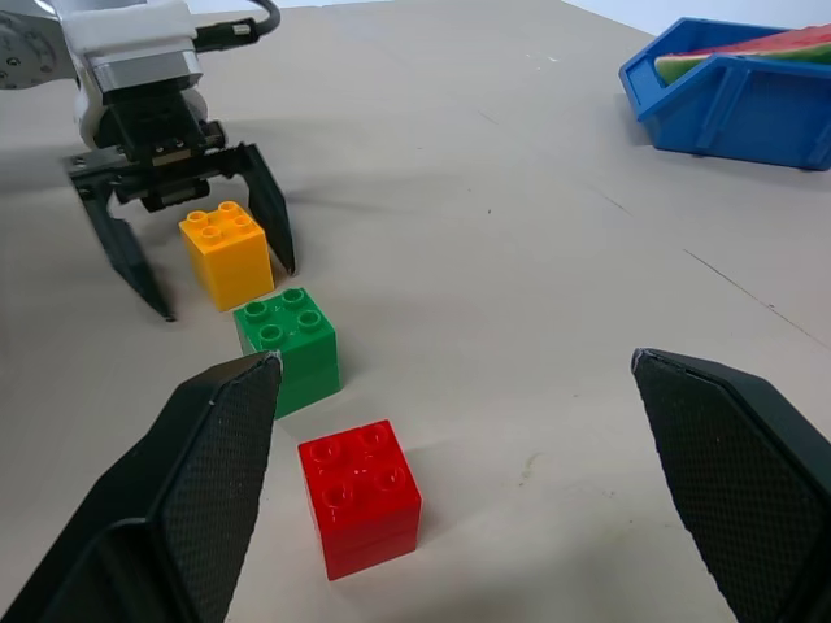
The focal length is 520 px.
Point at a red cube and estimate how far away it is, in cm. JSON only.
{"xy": [360, 496], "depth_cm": 14.6}
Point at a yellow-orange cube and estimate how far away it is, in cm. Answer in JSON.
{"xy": [226, 252], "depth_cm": 22.8}
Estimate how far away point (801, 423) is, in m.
0.068
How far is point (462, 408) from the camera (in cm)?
21.0
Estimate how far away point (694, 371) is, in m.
0.082
